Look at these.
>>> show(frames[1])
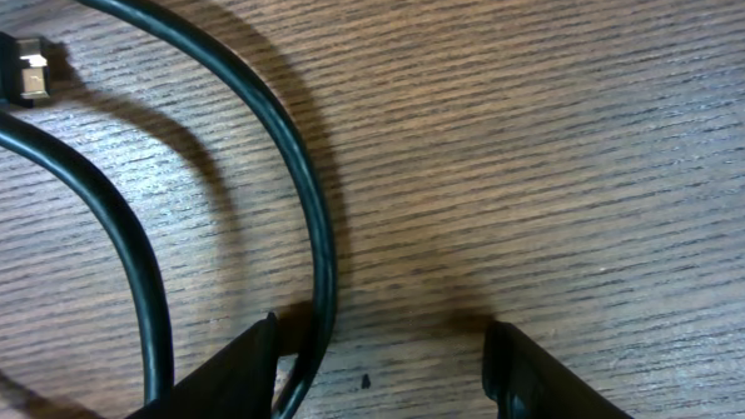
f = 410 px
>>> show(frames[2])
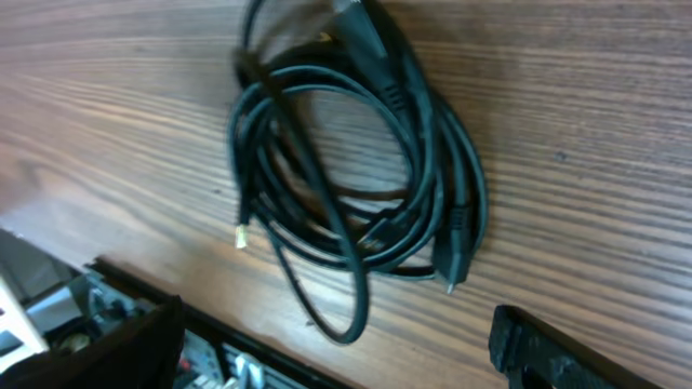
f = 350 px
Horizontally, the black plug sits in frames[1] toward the left.
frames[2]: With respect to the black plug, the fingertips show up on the left side of the frame.
